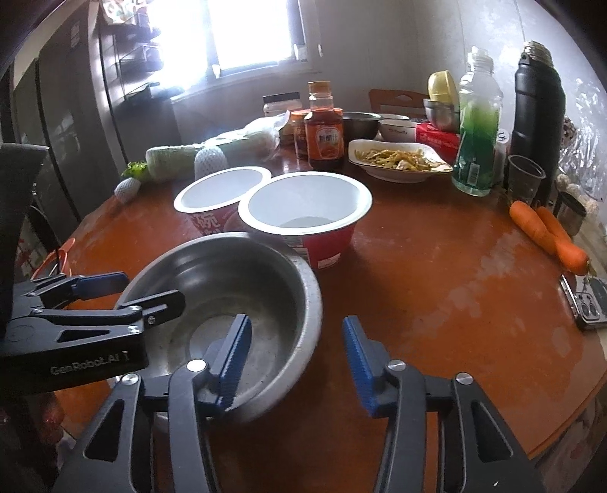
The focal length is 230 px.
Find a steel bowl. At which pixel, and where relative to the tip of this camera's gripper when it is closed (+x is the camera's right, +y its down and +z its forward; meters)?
[235, 300], offset (-0.050, -0.005, 0.044)

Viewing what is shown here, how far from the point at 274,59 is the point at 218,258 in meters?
1.448

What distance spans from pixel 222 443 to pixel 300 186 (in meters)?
0.224

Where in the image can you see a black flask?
(537, 114)

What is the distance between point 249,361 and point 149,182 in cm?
50.6

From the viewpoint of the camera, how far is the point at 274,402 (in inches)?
3.29

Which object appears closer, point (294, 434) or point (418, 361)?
point (294, 434)

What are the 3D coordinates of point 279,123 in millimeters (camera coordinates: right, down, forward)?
(-38, -246, 373)

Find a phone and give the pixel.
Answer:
(588, 303)

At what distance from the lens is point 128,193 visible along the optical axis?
1.315 feet

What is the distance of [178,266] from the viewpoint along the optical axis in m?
0.167

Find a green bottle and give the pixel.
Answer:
(476,137)

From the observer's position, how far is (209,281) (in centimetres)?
17.5

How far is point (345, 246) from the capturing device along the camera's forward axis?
0.626 ft

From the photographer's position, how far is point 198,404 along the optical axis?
0.199 feet

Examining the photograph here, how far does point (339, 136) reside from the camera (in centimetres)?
33.0

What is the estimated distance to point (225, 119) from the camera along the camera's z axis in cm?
118.4

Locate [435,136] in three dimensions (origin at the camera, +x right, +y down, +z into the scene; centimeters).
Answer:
(24.9, -22.5, 33.3)

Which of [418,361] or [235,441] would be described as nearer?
[235,441]

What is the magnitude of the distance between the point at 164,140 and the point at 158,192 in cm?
93.6
